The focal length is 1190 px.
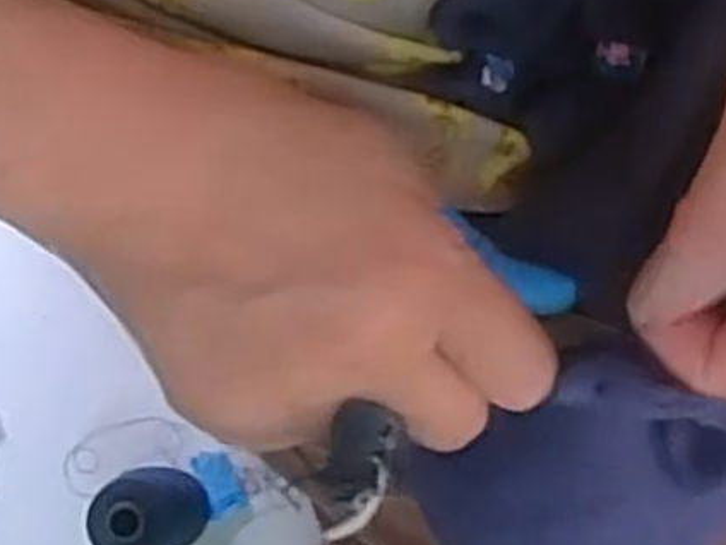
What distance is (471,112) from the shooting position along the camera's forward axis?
34.9 cm

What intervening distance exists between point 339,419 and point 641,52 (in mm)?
151

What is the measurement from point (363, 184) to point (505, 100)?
0.087 metres

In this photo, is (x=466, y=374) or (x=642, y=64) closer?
(x=466, y=374)

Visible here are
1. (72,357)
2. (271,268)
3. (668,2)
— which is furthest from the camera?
(72,357)

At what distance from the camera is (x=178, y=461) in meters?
0.811

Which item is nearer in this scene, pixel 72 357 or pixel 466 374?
pixel 466 374

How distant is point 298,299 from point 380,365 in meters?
0.026

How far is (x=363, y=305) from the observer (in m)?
0.280

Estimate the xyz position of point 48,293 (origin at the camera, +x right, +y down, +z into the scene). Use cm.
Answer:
(-22.2, 1.5, 84.0)

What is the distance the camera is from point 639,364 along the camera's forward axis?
11.34 inches

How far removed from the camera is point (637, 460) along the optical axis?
0.313 m

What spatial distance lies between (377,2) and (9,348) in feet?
1.904

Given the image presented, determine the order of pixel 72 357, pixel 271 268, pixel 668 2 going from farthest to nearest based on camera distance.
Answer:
pixel 72 357
pixel 668 2
pixel 271 268

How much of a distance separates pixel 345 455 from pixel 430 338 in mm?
34

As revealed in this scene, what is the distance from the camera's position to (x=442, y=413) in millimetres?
300

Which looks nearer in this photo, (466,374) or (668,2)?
(466,374)

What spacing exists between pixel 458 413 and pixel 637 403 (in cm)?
4.4

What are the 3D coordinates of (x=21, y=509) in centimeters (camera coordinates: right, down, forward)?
(-23.5, 16.3, 82.8)

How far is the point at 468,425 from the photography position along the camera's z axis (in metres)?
0.306

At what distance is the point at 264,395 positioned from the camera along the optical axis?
283 mm

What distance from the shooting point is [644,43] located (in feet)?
1.164

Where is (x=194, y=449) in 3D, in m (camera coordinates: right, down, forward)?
(-0.115, 0.120, 0.818)
